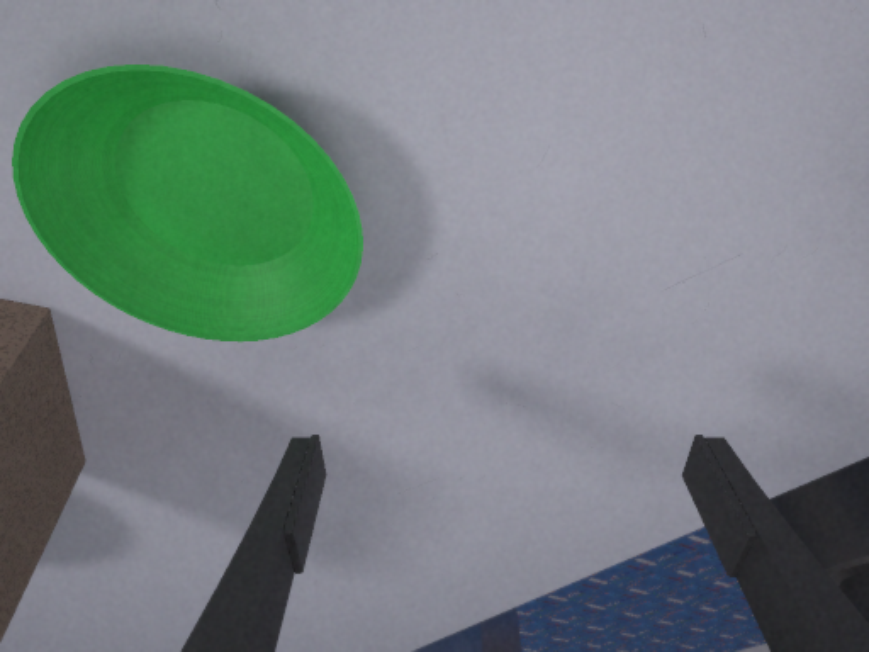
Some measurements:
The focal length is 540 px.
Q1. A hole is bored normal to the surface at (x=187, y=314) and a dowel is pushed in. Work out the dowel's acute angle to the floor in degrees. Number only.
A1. 35

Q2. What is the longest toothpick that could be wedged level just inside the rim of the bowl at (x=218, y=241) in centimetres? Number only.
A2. 9

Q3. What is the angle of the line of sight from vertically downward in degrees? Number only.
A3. 46

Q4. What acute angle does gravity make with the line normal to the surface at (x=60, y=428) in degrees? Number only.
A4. 90

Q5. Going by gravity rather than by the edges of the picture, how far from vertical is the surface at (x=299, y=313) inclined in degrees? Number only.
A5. 34

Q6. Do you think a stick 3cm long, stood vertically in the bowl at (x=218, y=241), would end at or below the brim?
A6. No.

